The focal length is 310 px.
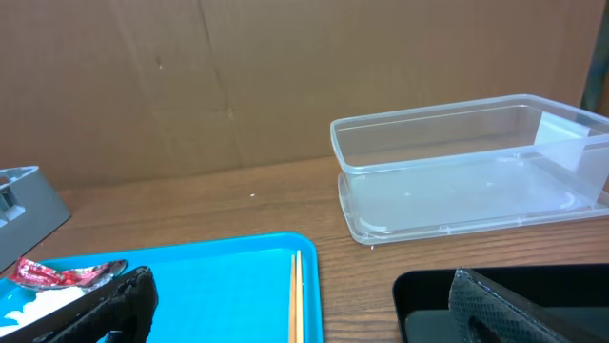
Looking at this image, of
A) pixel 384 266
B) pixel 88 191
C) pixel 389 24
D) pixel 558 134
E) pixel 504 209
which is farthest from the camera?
pixel 88 191

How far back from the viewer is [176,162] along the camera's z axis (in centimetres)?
64.7

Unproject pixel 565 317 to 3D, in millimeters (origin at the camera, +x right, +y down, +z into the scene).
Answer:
(219, 122, 254)

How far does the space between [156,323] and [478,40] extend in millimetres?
634

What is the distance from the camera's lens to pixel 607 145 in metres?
0.321

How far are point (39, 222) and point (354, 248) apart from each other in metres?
0.501

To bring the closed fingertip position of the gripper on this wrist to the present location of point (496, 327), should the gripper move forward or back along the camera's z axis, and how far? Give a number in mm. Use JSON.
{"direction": "back", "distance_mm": 21}

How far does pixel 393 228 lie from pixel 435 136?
19.6 cm

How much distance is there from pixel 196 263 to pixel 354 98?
39.3 centimetres

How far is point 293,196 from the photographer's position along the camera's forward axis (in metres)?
0.513

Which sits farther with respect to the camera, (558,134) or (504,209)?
(558,134)

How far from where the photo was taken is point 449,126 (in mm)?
484

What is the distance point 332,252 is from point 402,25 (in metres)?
0.398

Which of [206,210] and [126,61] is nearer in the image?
[206,210]

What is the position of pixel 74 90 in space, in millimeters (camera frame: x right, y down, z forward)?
(-430, -152, 579)

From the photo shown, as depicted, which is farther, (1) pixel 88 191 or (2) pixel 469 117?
(1) pixel 88 191

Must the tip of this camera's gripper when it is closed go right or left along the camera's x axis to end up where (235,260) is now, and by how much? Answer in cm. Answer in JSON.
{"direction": "left", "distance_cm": 8.3}

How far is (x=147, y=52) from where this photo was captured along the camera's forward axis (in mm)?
545

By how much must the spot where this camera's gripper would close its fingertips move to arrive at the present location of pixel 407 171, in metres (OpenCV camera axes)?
(0.115, -0.033, 0.238)

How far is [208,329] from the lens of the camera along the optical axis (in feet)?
0.983

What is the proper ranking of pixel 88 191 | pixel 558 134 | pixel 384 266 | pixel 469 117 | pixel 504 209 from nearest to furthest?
pixel 384 266 < pixel 504 209 < pixel 558 134 < pixel 469 117 < pixel 88 191

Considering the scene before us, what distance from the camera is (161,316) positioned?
0.322 meters

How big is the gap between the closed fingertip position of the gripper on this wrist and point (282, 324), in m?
0.228

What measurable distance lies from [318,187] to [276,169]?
0.126 metres

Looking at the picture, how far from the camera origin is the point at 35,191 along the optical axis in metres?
0.491

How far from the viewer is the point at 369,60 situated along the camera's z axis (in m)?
0.549

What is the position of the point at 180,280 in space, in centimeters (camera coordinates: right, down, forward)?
(-14.5, 13.2, 36.7)
